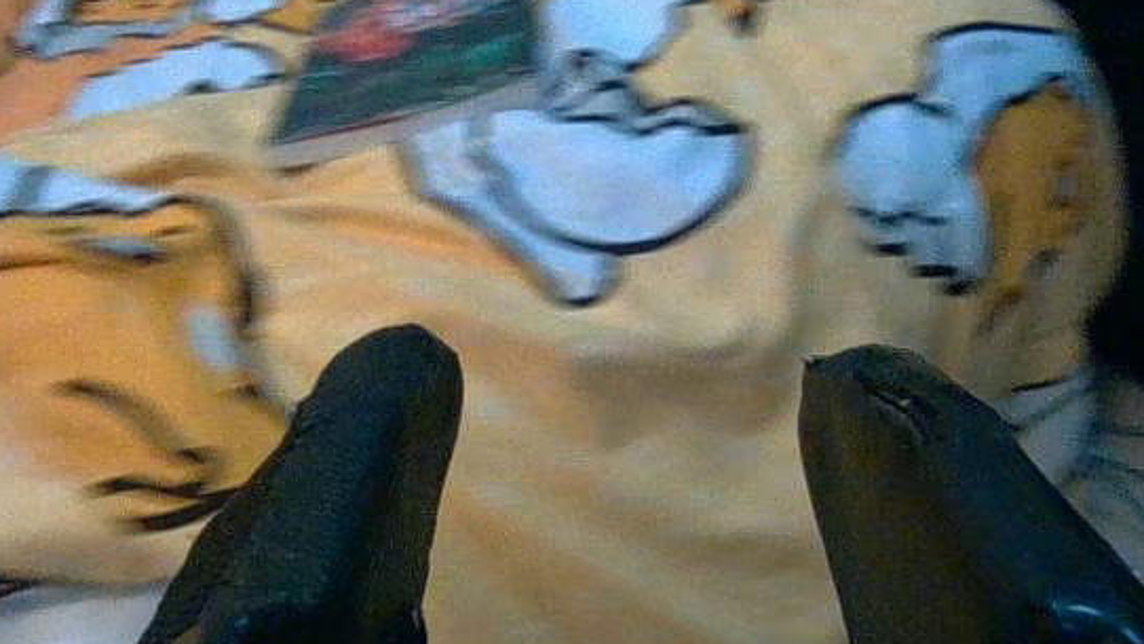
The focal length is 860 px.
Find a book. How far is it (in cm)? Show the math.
Position in the image: (431, 49)
Edge pixels: (294, 84), (537, 21)
Size in the image = √((537 − 294)² + (84 − 21)²) = 251 px
Actual size ≈ 13.2 cm
Depth = focal length × actual size / size in the image = 860 × 13.2 / 251 = 45.2 cm
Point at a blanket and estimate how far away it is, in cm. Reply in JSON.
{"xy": [815, 134], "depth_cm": 40.6}
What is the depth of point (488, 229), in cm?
34.5
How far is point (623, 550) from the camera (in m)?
0.324
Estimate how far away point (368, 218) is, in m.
0.349
